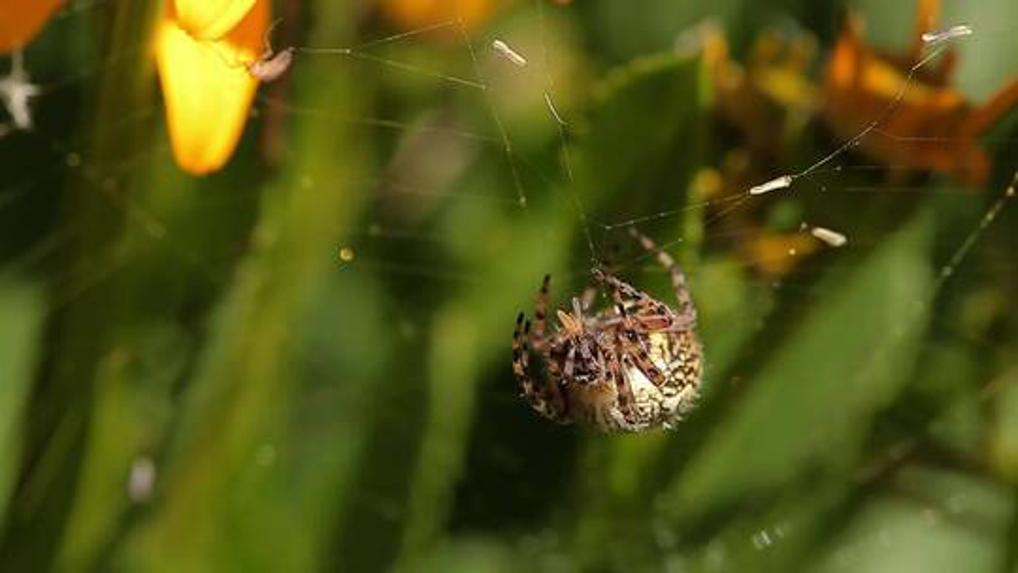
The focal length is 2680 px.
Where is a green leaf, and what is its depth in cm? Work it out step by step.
Location: (819, 381)
Endpoints: (690, 517), (928, 219)
Apparent size = sqrt((928 - 690)^2 + (517 - 219)^2) = 381 px
Physical size: about 4.5 cm
Distance from the camera = focal length * physical size / apparent size = 2680 * 4.5 / 381 = 31.7 cm
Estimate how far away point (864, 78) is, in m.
0.299
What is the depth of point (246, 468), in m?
0.304
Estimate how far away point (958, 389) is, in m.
0.314
